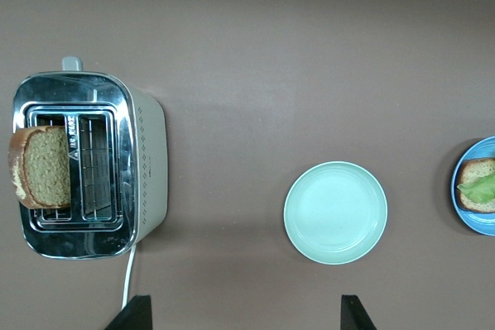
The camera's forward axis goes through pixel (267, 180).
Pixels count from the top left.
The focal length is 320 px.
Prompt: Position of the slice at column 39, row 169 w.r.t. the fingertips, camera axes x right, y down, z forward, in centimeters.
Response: (-27.0, -7.6, 22.5)

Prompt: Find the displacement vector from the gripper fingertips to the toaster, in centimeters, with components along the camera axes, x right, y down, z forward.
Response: (-19.0, -13.7, 24.8)

